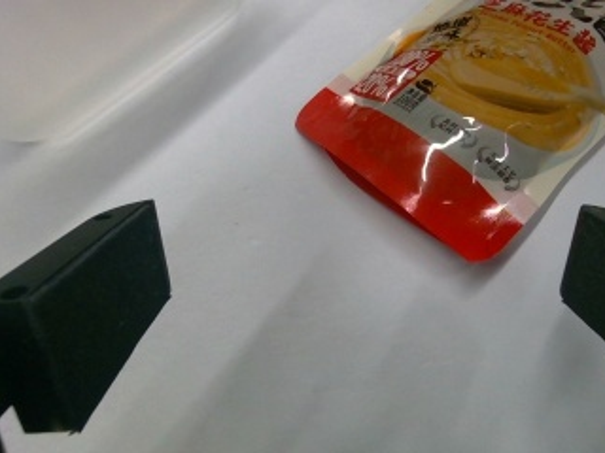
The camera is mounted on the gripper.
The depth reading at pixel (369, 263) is 13.1 centimeters.
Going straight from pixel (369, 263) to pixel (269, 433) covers 5.7 centimeters.
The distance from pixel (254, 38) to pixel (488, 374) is 17.1 centimeters.
